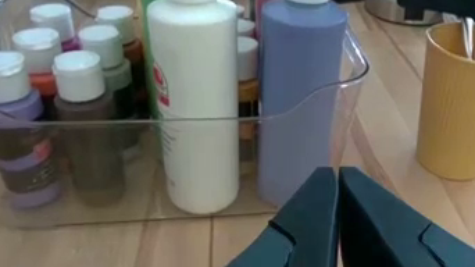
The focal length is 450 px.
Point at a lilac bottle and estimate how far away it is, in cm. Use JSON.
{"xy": [303, 21], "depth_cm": 24.2}
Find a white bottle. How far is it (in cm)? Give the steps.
Location: (192, 18)
Edge pixels: (156, 83), (237, 79)
Span in pixels = √((237 - 156)² + (83 - 79)²) = 81 px
True span ≈ 4.5 cm
Depth = focal length × true span / span in pixels = 450 × 4.5 / 81 = 25.0 cm
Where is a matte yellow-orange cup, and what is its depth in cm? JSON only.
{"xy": [474, 89], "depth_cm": 30.2}
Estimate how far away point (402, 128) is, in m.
0.415
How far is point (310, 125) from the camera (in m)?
0.266
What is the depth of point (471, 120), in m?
0.316
